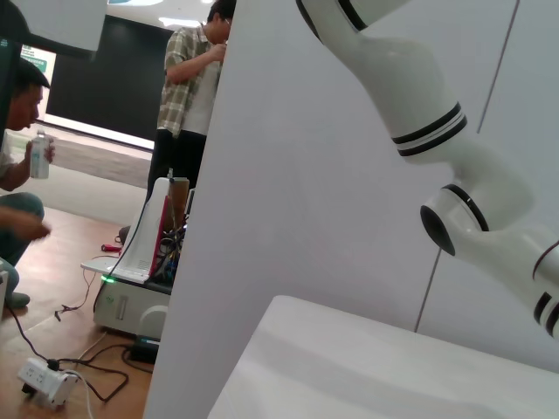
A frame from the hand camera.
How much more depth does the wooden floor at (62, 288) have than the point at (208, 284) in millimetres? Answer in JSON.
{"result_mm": 1357}
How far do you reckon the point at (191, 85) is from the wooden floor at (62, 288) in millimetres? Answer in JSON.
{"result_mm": 978}
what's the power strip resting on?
It's on a brown wood-look floor.
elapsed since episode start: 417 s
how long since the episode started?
It's been 417 s since the episode started.
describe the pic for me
A tilted indoor view with a white robot arm with black bands in front of pale panels on the right, and on the left a person standing in a plaid shirt, another crouching with a bottle, and some equipment and cables on the floor.
